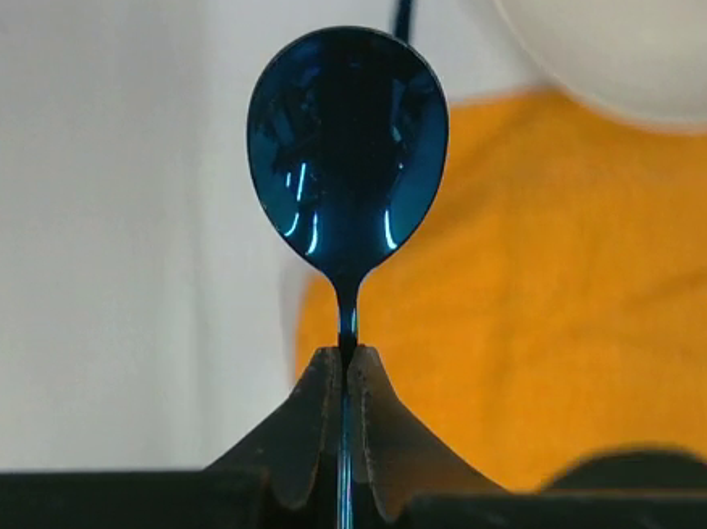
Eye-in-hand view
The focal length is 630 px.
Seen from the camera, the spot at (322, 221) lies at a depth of 0.129 m.
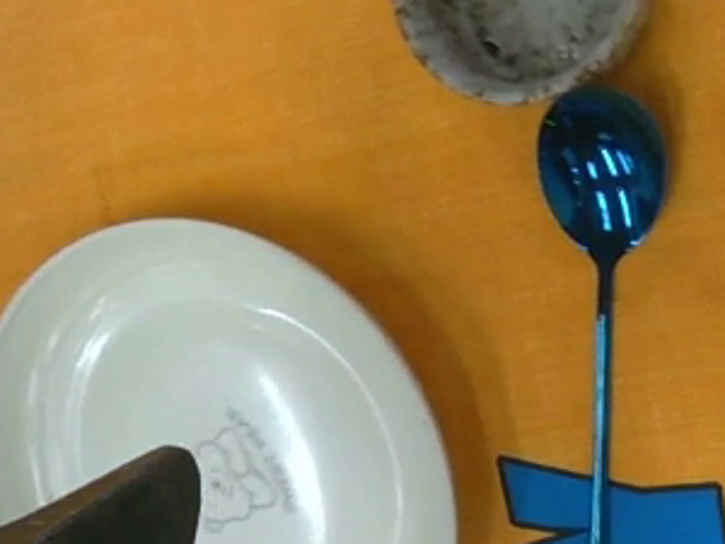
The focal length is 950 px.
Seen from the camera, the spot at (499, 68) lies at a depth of 0.298 m.
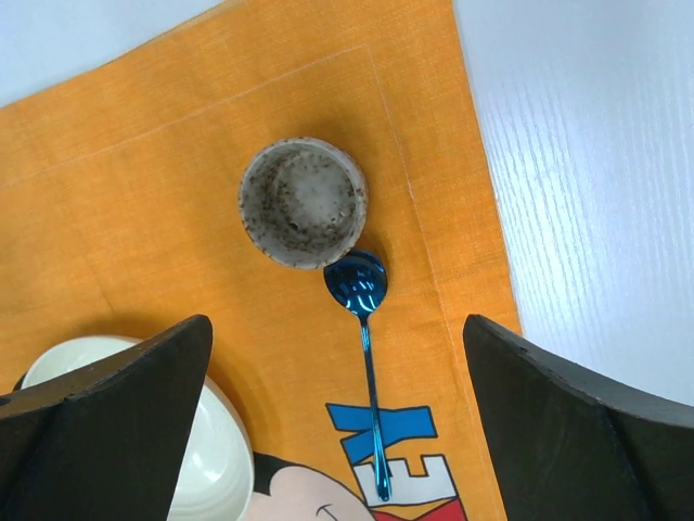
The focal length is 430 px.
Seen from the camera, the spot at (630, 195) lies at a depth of 0.236 m.
